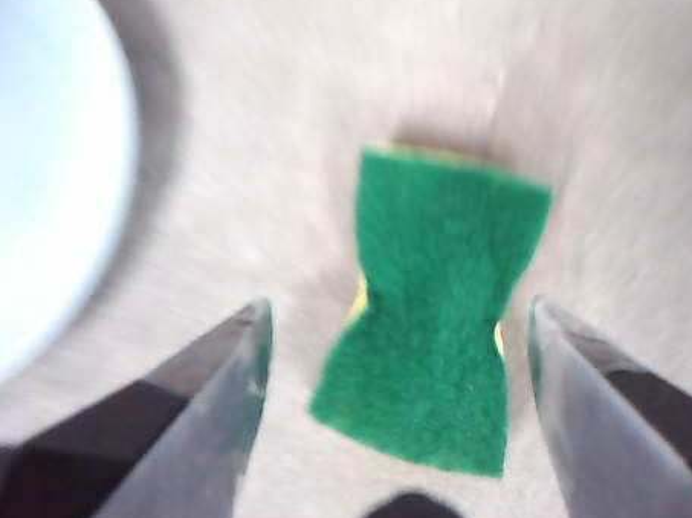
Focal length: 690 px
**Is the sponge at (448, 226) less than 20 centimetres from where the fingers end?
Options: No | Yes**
Yes

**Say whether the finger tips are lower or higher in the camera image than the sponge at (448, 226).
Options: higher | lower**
lower

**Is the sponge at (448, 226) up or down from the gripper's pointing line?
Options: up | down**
down

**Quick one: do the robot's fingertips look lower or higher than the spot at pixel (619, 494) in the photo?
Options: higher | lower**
higher

